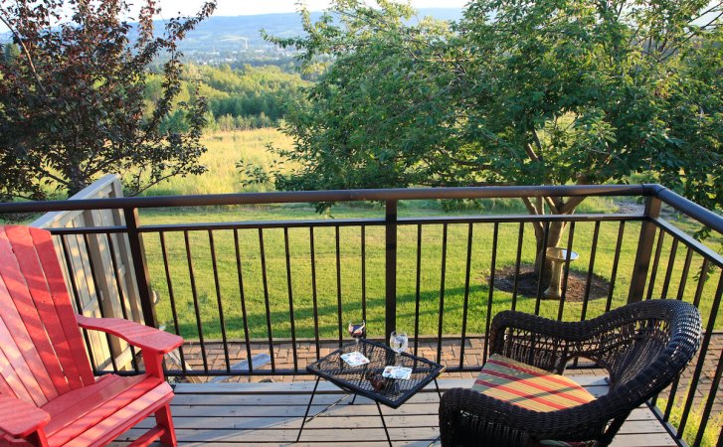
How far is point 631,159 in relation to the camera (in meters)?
5.46

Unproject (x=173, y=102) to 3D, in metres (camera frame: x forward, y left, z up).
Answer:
(6.97, 2.60, 1.67)

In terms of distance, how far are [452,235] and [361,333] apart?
7.62 meters

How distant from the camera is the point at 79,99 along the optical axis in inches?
229

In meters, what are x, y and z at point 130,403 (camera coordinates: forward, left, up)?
(2.02, 0.93, -0.72)

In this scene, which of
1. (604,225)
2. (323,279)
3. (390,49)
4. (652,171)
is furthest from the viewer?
(604,225)

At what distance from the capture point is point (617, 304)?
22.6ft

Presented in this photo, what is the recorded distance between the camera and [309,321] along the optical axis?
6730 mm

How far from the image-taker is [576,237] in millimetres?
9555

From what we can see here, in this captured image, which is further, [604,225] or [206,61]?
[206,61]

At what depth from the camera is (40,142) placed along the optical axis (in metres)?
5.96

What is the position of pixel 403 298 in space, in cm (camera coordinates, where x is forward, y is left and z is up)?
(712, -59, -106)

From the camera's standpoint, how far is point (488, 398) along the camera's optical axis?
1.64 metres

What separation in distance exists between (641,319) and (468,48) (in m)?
5.18

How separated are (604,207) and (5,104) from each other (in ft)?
37.9

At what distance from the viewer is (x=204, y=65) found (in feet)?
54.6

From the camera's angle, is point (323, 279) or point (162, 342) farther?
point (323, 279)

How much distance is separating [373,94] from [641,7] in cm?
334

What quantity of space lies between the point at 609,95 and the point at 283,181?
14.3 feet

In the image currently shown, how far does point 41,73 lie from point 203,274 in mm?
3709

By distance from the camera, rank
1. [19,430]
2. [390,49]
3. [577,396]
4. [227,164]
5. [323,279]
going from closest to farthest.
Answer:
[19,430]
[577,396]
[390,49]
[323,279]
[227,164]

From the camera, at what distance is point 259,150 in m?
15.7

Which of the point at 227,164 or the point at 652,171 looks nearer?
the point at 652,171
